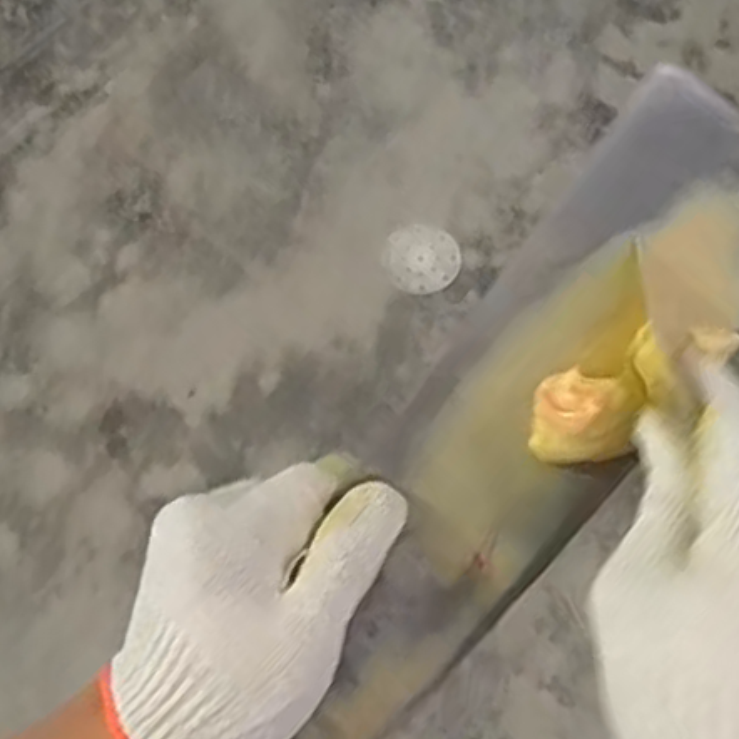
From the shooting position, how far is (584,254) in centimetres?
34.2

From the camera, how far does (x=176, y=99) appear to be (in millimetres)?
1887

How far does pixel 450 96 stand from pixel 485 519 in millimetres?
1623

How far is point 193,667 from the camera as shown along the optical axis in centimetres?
35.6

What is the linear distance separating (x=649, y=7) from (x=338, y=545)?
1.887 meters

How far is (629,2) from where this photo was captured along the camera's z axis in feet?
6.407

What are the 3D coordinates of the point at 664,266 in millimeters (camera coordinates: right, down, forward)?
(112, -40, 353)

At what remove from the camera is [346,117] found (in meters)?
1.867

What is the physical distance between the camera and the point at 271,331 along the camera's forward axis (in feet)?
5.681

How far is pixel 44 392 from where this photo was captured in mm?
1677

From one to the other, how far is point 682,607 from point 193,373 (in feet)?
4.839

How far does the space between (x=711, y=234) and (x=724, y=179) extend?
22mm

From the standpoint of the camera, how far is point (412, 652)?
1.403 ft

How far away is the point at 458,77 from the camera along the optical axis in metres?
1.907

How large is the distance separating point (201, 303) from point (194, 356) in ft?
0.328

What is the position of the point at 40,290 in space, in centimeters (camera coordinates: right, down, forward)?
(-58.7, -14.9, 174.1)

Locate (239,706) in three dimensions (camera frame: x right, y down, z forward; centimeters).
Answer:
(-4.5, 11.6, 35.3)
